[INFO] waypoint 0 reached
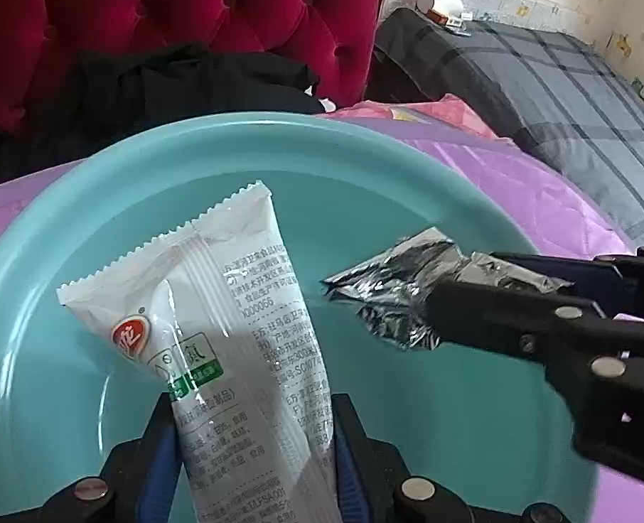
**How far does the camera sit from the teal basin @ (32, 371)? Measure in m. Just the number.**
0.148

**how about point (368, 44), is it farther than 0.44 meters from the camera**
Yes

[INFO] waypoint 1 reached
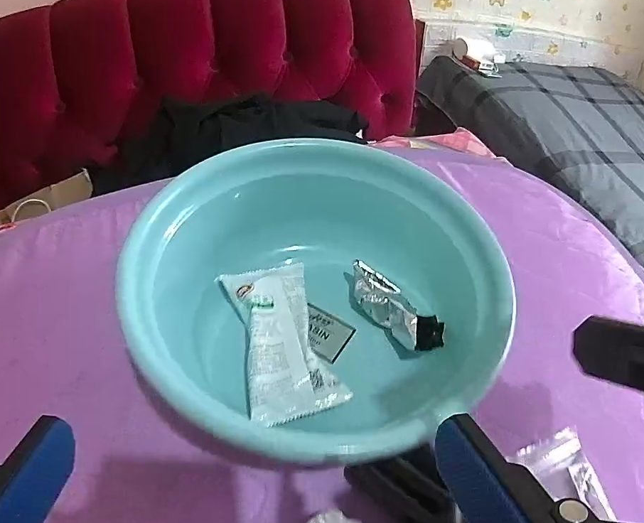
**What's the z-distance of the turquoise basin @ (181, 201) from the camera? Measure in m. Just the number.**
0.327

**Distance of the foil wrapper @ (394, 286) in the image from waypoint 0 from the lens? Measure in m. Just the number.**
0.135

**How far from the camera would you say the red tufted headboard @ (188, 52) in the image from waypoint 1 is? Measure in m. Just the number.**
0.878

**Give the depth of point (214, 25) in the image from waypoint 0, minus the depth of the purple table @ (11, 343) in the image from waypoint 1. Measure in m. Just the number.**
0.463

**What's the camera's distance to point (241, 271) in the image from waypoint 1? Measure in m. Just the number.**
0.377

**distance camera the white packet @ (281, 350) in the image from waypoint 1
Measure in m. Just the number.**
0.313

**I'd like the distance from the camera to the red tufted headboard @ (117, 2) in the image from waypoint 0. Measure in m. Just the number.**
0.649

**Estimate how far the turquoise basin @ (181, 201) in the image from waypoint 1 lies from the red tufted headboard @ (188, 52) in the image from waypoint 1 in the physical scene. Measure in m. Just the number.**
0.722

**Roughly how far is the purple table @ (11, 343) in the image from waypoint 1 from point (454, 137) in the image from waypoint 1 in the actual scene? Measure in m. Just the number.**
0.621

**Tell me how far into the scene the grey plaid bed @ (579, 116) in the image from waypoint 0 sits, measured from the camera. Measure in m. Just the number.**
1.057

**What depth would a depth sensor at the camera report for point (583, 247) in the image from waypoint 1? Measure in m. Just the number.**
0.450

